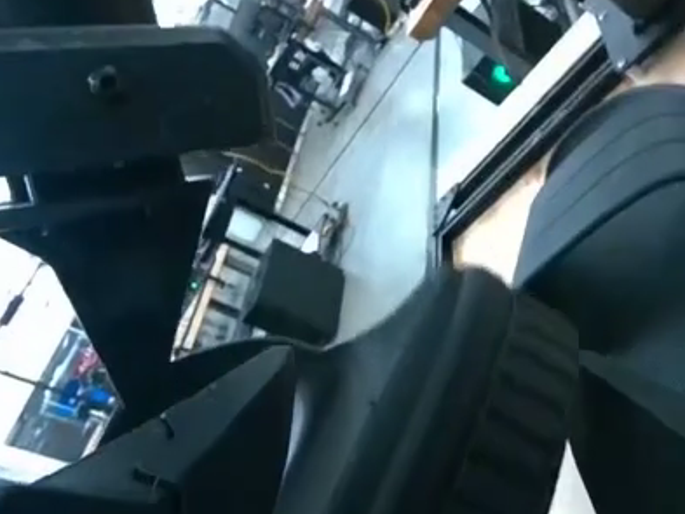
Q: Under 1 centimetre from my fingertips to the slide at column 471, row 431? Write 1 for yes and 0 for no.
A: 0
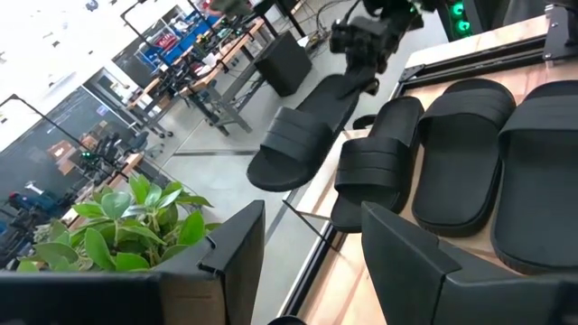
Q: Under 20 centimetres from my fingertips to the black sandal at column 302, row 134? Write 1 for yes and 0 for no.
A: 0
